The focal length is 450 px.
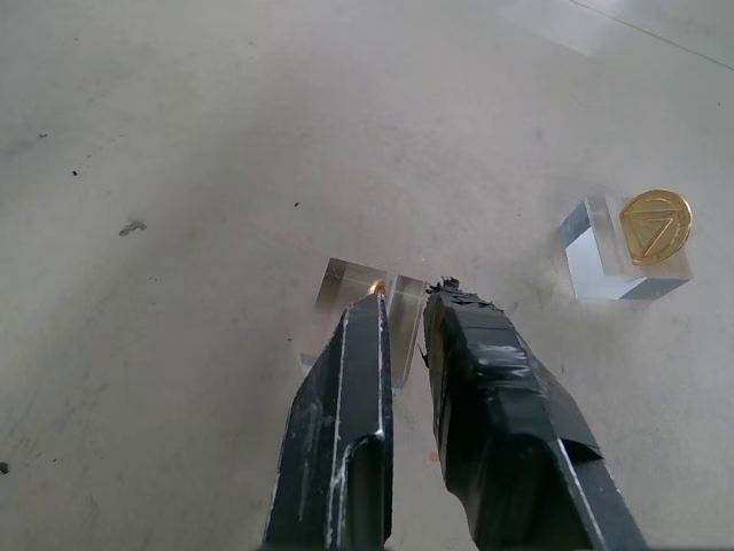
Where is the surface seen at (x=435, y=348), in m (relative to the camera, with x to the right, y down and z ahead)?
(0.014, 0.015, 0.085)

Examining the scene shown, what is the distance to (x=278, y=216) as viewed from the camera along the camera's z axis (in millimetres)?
152

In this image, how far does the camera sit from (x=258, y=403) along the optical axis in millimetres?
121

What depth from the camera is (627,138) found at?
0.619ft

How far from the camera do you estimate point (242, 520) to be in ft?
0.352

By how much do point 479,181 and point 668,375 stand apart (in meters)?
0.090

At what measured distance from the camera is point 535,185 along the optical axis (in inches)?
6.76

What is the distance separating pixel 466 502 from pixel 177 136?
0.153m

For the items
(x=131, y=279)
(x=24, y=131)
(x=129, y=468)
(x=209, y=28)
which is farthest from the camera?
(x=209, y=28)

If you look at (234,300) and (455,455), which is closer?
(455,455)

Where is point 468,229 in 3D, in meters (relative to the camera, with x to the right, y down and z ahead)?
(0.037, -0.014, 0.159)

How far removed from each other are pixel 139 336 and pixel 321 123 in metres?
0.102

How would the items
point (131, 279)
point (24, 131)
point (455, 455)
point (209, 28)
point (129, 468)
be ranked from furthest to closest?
point (209, 28) > point (24, 131) > point (131, 279) > point (129, 468) > point (455, 455)

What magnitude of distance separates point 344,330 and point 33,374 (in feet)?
0.316

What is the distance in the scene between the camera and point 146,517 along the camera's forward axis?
10.6 cm

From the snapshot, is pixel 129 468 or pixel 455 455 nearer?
pixel 455 455

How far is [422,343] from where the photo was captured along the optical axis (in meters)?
0.118

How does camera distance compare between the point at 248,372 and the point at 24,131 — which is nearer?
the point at 248,372

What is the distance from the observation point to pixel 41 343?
0.405ft

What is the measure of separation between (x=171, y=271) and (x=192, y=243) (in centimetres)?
1.1

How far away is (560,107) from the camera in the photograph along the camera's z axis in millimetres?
194

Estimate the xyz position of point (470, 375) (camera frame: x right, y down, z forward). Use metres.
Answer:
(0.016, 0.016, 0.068)
